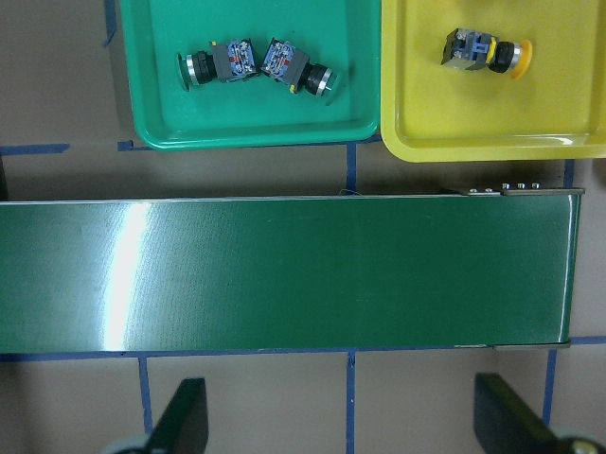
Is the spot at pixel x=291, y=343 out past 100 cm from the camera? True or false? False
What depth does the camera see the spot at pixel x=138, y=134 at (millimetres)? Close to 443 mm.
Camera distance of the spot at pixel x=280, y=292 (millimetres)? I'd say 427 mm.
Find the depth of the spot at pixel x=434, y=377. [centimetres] 51.8 cm or so.
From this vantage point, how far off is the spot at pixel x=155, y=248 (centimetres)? It's about 41.8 cm away.
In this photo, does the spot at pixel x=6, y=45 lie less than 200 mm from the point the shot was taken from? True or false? False
